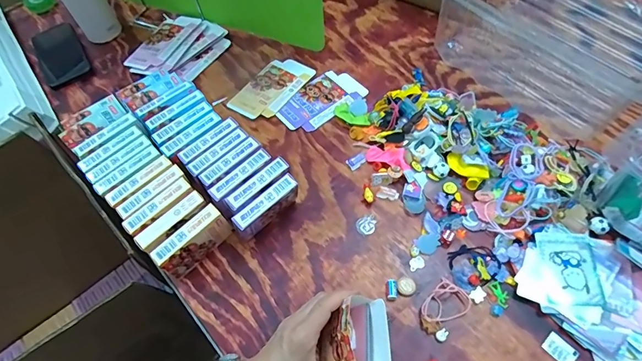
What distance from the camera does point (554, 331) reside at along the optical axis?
0.450m

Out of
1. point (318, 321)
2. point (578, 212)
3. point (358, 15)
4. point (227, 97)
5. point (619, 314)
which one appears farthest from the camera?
point (358, 15)

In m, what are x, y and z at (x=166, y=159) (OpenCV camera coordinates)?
(-0.209, -0.029, 0.524)

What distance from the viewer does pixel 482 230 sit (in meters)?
0.516

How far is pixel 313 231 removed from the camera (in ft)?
1.737

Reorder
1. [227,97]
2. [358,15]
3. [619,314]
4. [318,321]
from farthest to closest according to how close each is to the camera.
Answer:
[358,15], [227,97], [619,314], [318,321]

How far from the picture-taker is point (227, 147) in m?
0.528

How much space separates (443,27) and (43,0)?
837mm

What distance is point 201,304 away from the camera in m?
0.490

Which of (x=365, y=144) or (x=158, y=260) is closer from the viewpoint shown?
(x=158, y=260)

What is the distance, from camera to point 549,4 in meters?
0.762

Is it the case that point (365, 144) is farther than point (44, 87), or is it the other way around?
point (44, 87)

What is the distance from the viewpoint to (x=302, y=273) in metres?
0.502

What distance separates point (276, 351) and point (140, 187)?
0.905 feet

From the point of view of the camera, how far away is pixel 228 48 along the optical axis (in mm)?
724

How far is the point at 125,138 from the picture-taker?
1.793 ft

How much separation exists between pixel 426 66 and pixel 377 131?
0.184 metres

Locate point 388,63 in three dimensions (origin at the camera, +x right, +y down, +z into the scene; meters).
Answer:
(0.121, -0.209, 0.687)

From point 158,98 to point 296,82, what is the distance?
0.224 meters

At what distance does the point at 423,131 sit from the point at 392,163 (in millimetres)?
63

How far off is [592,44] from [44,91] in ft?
3.329

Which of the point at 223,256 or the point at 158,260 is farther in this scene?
the point at 223,256

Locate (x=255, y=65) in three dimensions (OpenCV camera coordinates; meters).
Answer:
(-0.119, -0.209, 0.701)
